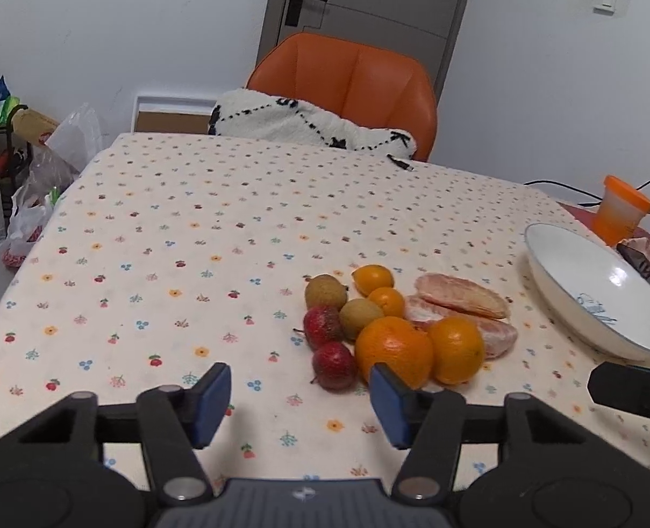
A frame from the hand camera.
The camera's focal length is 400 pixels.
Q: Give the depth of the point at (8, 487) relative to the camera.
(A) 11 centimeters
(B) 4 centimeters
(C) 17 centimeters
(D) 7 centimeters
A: B
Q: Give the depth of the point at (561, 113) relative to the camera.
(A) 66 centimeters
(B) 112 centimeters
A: B
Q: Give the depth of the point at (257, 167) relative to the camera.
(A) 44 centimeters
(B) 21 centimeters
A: A
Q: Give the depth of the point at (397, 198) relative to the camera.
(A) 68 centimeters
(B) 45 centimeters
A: B
